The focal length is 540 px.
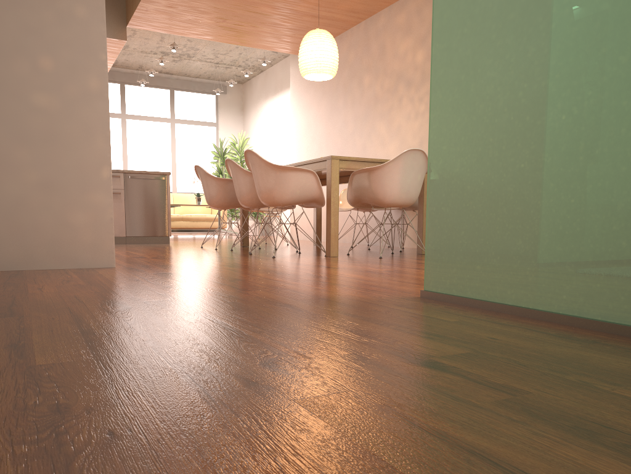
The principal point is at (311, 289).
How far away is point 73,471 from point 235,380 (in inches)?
15.1

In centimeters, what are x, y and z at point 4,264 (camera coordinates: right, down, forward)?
(-173, -14, 306)

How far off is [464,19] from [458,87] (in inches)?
8.5

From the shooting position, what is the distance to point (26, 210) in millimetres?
3084

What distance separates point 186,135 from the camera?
39.2 feet

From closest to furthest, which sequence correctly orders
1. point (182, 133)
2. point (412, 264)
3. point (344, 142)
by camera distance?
point (412, 264) < point (344, 142) < point (182, 133)

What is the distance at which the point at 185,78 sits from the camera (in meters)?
11.8

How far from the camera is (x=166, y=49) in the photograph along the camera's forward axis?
9.91 m

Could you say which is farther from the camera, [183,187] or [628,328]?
[183,187]

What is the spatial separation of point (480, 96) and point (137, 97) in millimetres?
11021

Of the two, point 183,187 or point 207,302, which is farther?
point 183,187

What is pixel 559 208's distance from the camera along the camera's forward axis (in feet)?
5.03

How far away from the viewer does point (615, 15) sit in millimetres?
1362

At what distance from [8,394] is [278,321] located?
783 millimetres

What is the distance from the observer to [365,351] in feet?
3.93

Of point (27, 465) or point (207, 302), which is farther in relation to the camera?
point (207, 302)

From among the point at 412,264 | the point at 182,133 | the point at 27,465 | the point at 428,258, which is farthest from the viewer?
the point at 182,133

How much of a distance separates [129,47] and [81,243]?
7990mm

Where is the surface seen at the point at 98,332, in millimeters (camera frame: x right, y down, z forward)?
(-543, 108, 1388)

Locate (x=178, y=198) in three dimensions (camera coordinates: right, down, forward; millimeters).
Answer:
(-2641, -1813, 10793)

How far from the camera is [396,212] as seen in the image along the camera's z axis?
645cm

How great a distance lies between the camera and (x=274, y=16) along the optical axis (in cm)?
670

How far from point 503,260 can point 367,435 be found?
117cm
